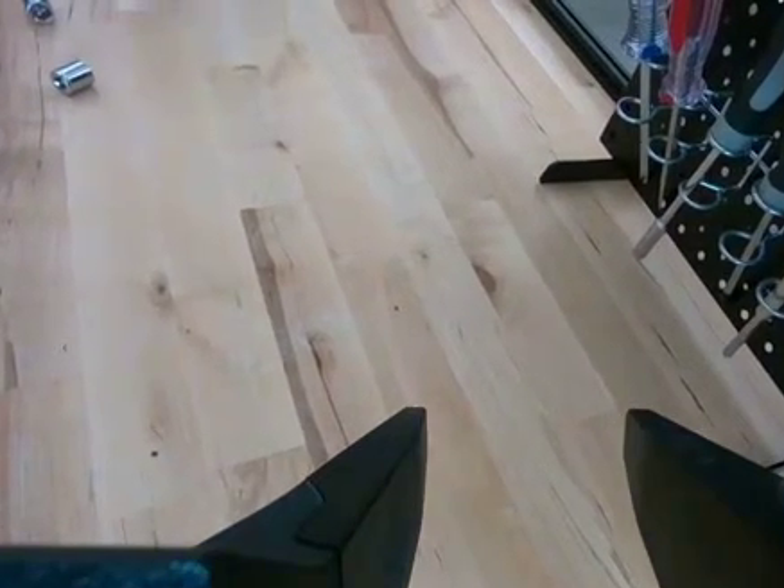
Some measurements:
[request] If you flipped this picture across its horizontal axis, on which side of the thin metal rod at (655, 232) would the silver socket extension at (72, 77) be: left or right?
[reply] Left.
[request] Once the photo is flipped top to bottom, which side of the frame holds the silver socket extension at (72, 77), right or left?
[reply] Left.
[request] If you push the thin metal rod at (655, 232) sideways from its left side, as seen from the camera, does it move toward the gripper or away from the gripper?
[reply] Away from the gripper.
